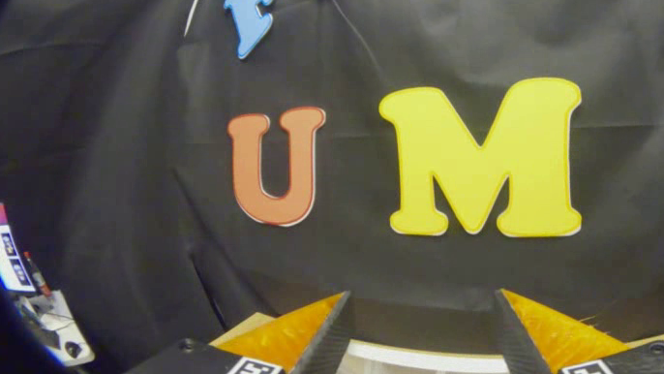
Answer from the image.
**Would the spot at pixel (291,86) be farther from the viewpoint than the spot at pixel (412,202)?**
Yes

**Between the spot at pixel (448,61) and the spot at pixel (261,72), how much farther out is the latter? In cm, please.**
26.9 centimetres

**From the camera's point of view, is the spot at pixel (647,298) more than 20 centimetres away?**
Yes

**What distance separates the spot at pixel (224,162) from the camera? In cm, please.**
82.9 centimetres

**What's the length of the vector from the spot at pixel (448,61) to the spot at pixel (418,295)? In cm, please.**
50.6 centimetres

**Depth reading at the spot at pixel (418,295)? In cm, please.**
57.2 centimetres

